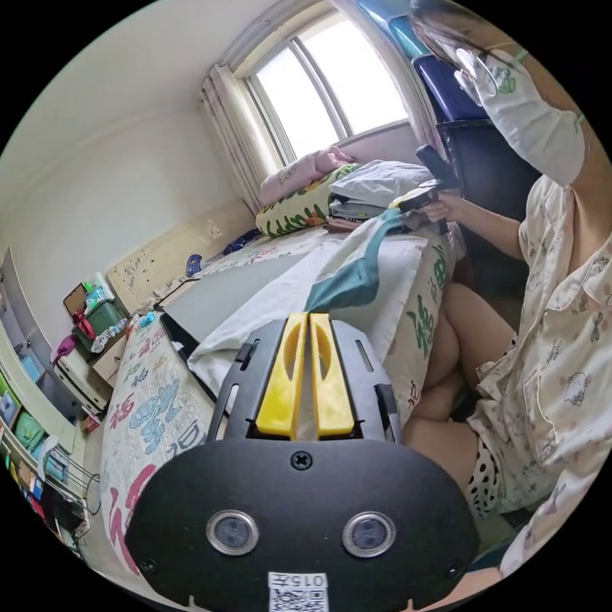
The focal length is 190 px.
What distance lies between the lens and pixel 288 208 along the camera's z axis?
209.5cm

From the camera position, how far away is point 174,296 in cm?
230.5

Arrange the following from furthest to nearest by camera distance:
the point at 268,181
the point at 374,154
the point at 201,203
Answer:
1. the point at 201,203
2. the point at 268,181
3. the point at 374,154

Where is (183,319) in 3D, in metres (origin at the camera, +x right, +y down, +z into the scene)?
(-0.845, 0.090, 1.172)

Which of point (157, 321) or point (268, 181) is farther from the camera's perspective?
point (268, 181)

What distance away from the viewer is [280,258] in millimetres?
1439

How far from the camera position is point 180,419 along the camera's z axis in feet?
1.505

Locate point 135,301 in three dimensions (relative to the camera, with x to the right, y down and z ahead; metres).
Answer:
(-3.003, -0.092, 2.605)

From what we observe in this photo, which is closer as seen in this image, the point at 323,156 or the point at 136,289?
the point at 323,156

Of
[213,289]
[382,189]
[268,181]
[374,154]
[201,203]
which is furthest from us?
[201,203]

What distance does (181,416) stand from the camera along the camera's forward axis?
0.468 meters

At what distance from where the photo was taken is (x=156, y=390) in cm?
62.3

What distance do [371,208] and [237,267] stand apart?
4.573ft

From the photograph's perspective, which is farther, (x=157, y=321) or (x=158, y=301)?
(x=158, y=301)

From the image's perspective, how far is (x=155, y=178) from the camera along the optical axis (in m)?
2.504

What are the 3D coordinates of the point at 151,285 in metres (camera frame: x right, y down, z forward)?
(-2.795, -0.387, 2.814)

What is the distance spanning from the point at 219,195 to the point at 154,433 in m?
4.414

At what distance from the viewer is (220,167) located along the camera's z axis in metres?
3.368

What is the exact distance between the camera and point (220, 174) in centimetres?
342.0

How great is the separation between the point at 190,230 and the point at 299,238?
2.743m

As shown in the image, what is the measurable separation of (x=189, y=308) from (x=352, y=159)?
2527 mm

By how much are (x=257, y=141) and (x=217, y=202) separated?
1546 mm

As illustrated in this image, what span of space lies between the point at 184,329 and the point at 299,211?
5.438 feet
